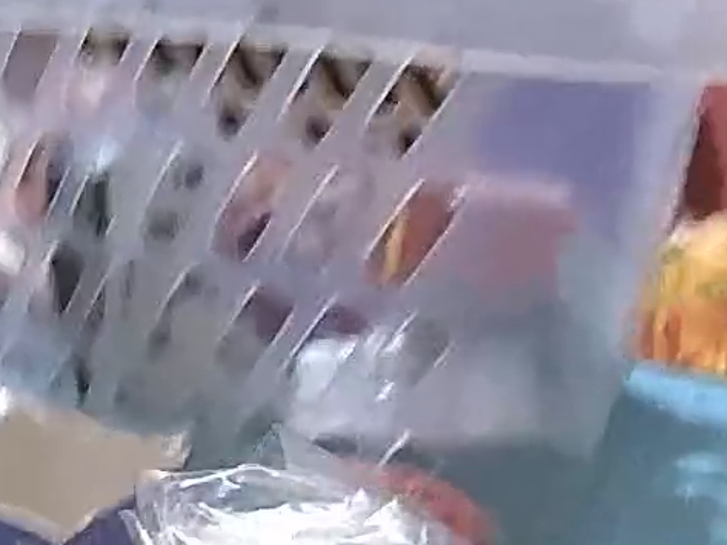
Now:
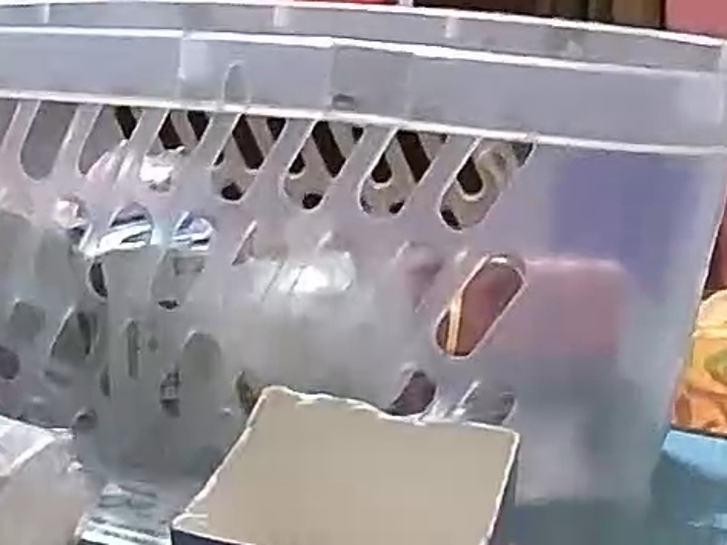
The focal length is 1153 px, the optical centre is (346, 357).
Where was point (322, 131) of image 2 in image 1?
[241, 51]
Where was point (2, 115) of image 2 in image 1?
out of view
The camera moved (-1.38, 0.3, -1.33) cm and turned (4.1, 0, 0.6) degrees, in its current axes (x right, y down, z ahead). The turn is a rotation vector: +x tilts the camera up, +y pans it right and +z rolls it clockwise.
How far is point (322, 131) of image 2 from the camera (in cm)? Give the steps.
In image 1: (241, 51)
Lens distortion: too large to triangulate
Depth ≈ 22.0 cm
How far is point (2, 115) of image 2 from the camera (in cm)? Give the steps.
In image 1: out of view, so can't triangulate
Depth ≈ 24.5 cm
